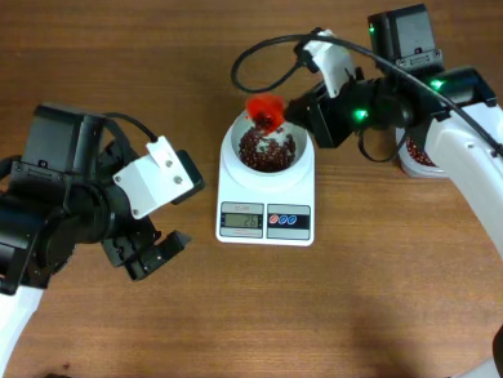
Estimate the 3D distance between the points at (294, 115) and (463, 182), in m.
0.29
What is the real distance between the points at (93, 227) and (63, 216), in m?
0.07
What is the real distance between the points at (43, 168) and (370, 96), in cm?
36.7
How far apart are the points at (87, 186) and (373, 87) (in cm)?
33.3
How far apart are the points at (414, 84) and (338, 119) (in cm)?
14.6
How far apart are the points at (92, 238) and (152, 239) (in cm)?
6.0
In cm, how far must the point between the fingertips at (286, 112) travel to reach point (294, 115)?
1.6
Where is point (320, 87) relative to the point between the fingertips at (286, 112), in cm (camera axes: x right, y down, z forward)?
3.3, -2.5, -7.4
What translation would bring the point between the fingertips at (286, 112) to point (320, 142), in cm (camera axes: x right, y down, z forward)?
3.3, 4.2, -7.6
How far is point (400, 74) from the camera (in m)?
0.61
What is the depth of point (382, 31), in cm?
62.5
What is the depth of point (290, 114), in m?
0.77
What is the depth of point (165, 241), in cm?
60.0
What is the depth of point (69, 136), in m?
0.48
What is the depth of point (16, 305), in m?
0.42
